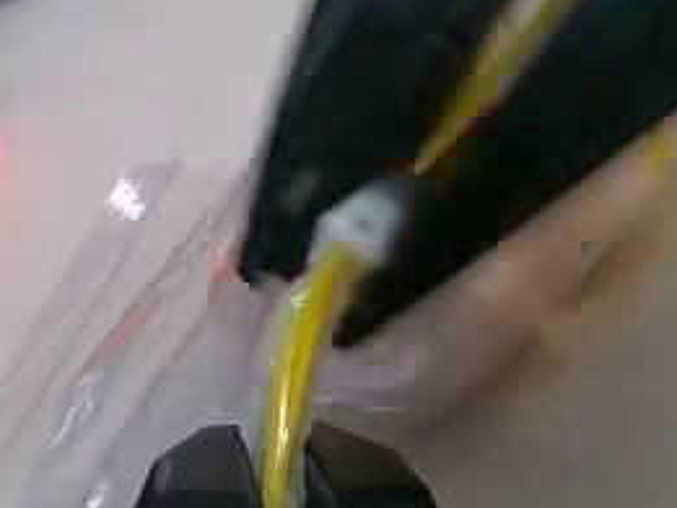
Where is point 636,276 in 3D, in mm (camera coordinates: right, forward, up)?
(55, 205, -5)

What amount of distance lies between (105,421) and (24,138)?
0.762ft

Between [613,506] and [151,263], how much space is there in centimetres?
16.8

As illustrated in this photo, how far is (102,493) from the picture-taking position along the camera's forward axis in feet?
0.740

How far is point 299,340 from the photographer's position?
0.089 m

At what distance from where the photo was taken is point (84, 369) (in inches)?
11.06

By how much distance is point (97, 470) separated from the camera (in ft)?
0.766

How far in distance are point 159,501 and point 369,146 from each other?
44mm

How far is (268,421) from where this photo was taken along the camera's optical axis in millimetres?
86

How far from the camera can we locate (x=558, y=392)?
0.194 meters

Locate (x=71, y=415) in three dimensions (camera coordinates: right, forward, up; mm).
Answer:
(-71, 266, -43)

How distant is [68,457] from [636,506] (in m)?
0.140

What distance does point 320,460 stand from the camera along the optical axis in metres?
0.083

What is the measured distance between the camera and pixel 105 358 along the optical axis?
27.6 cm

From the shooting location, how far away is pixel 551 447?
0.186 metres

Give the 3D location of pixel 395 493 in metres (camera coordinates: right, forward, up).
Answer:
(0.004, 0.078, -0.018)
